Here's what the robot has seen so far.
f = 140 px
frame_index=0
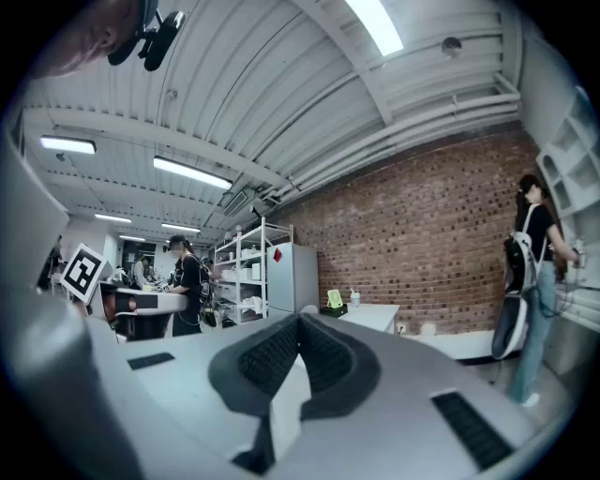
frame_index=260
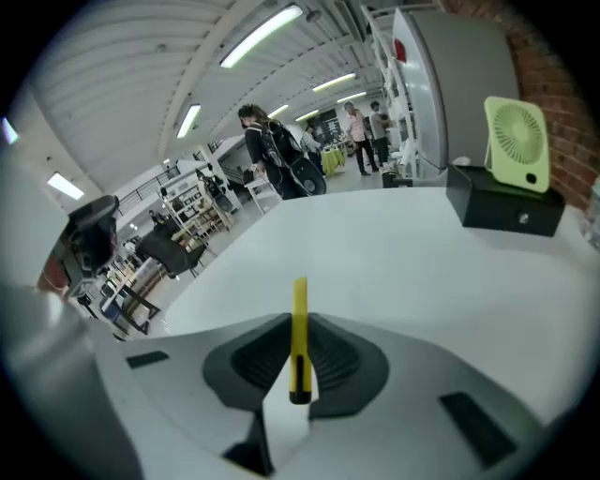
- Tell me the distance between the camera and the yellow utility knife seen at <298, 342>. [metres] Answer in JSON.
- {"value_m": 0.10}
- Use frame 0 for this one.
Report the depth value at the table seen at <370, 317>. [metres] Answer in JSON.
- {"value_m": 1.02}
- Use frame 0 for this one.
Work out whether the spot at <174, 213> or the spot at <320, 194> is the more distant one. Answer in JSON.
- {"value": "spot at <174, 213>"}
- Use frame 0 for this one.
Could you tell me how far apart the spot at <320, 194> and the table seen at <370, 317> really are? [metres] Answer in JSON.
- {"value_m": 1.92}
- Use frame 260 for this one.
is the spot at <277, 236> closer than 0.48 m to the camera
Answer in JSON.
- {"value": true}
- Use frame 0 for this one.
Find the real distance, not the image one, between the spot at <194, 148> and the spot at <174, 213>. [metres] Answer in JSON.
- {"value_m": 3.05}
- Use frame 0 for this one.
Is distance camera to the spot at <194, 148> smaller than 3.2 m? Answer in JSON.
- {"value": true}
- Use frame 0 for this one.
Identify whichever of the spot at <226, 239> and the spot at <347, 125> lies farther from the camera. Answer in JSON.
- {"value": "spot at <226, 239>"}
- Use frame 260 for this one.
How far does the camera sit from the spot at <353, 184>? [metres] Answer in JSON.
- {"value_m": 2.66}
